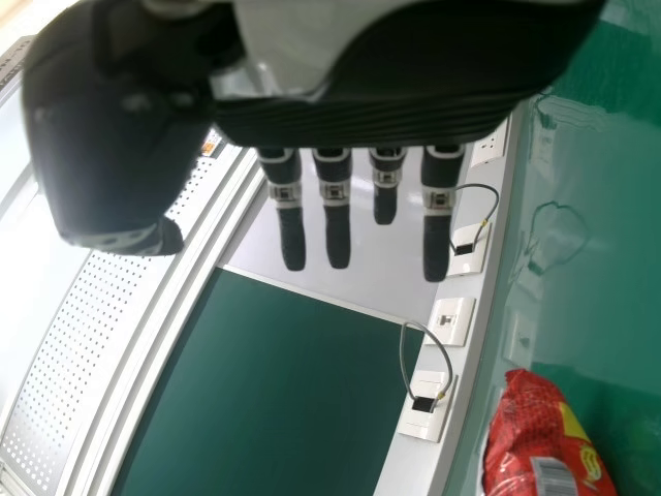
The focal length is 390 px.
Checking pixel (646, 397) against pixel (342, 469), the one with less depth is pixel (646, 397).
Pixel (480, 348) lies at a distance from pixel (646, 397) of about 39.3 cm.
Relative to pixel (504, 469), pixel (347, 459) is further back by 38.0 cm.
